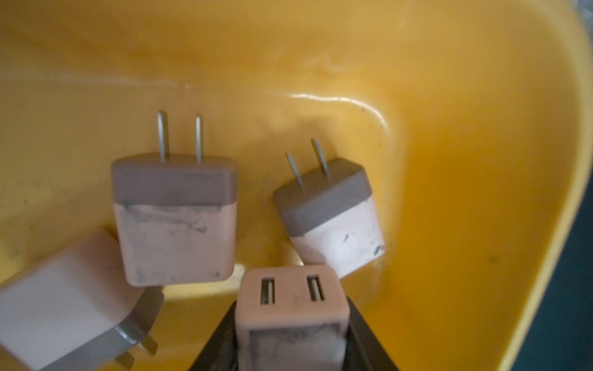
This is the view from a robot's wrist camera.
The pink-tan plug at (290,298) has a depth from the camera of 7.2 centimetres.
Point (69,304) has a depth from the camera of 7.3 centimetres.
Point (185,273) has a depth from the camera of 8.0 centimetres.
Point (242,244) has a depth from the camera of 11.0 centimetres.
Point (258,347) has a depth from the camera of 6.6 centimetres.
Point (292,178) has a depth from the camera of 10.6 centimetres.
